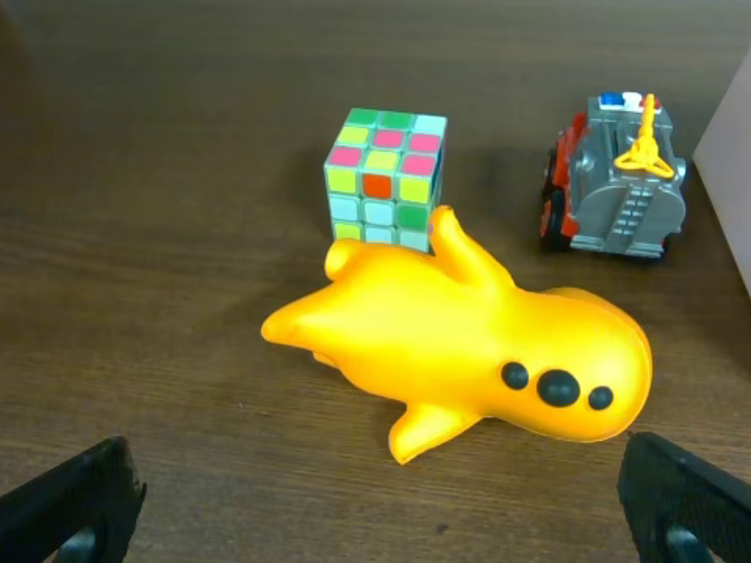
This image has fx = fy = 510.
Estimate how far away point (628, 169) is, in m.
0.224
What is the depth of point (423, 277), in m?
0.196
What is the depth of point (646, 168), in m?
0.221
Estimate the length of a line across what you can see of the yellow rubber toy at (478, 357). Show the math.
Actual span ≈ 12.4 cm
Endpoints: (343, 239), (573, 441)
Span in pixels = √((573 − 343)² + (441 − 239)²) = 306 px
